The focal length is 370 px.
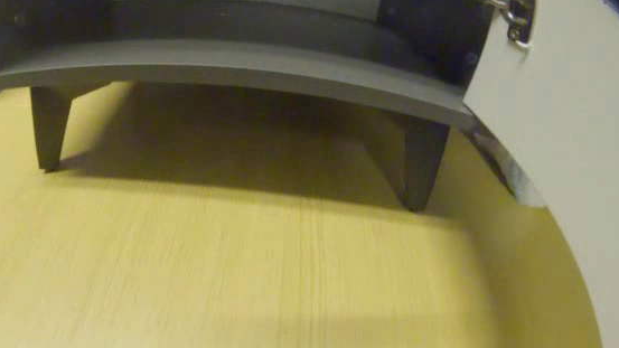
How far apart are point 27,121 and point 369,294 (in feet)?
1.274

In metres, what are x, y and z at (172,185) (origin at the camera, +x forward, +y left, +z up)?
(0.275, 0.106, -0.008)

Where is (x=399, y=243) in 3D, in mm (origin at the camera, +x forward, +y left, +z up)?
(286, -73, -58)

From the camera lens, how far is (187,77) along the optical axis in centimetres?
20.0

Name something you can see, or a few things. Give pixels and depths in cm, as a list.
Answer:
- table (176, 273): 21.3 cm
- grey cabinet (232, 59): 21.3 cm

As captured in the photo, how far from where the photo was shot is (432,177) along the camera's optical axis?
0.988 feet

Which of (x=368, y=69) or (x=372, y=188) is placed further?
(x=372, y=188)

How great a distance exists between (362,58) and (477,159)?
25.3 centimetres

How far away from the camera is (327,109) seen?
42.1 cm

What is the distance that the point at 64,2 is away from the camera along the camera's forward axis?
258 mm

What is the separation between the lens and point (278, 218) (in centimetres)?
27.2

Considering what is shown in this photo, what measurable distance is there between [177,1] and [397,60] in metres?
0.270

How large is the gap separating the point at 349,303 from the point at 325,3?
0.430 m

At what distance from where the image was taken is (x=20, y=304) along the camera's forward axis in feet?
0.534

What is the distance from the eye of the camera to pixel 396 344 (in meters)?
0.215

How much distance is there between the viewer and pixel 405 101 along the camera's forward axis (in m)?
0.221

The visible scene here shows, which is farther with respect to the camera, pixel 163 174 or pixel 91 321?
pixel 163 174

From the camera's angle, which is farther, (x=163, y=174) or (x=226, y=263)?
(x=163, y=174)
